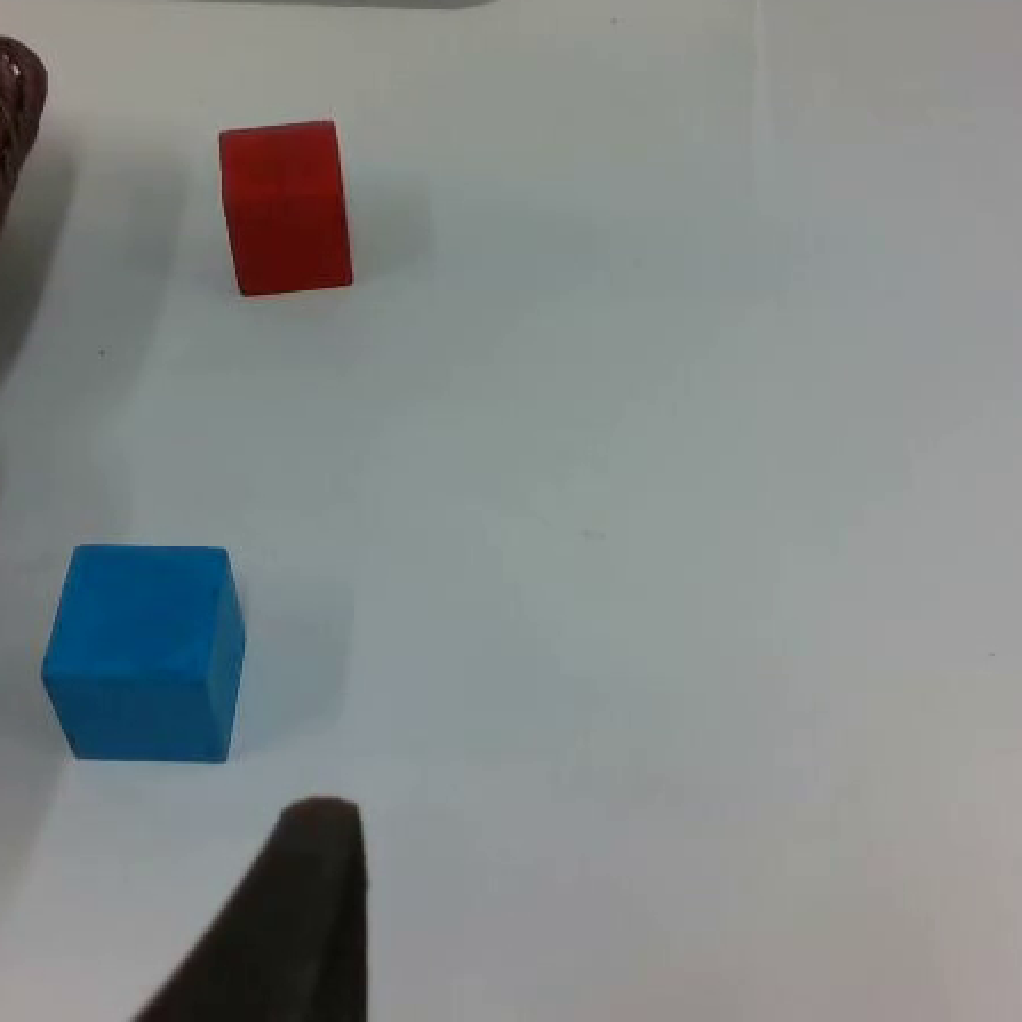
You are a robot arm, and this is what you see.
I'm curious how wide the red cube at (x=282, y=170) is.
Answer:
1.8 inches
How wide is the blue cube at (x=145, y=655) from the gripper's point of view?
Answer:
2.5 inches
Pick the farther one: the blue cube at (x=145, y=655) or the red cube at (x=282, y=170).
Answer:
the red cube
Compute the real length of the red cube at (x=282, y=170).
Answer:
2.6 inches
